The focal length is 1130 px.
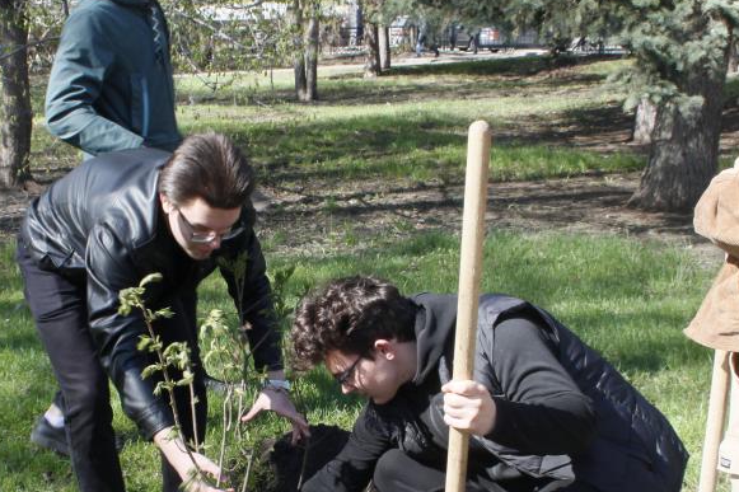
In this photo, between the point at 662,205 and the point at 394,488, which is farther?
the point at 662,205

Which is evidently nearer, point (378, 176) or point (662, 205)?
point (662, 205)

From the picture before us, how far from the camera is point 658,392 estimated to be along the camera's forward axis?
5047 millimetres

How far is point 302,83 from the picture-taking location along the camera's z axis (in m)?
22.8

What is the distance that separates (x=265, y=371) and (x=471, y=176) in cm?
123

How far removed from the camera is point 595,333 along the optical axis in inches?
231

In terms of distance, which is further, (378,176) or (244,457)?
(378,176)

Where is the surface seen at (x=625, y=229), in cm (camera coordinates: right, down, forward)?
(203, -12, 911)

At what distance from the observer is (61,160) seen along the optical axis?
12675 millimetres

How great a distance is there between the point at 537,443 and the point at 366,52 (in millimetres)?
36169

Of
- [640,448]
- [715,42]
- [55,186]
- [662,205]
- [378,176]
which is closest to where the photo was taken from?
[640,448]

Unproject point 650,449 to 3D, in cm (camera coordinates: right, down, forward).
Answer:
(77, 56, 311)

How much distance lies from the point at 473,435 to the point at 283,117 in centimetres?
1572

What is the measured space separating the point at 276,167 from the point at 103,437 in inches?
367

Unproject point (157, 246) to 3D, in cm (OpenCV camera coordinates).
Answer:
(-64, 0, 340)

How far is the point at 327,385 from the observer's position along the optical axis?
5251 mm

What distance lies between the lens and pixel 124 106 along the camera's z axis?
13.9 ft

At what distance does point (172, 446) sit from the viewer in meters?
3.18

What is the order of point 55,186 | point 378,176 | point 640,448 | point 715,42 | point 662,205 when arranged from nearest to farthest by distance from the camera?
1. point 640,448
2. point 55,186
3. point 715,42
4. point 662,205
5. point 378,176

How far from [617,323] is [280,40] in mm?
4180

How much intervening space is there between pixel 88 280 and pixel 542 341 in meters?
1.44

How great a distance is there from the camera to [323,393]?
5.16 metres

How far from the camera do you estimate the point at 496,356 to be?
296cm
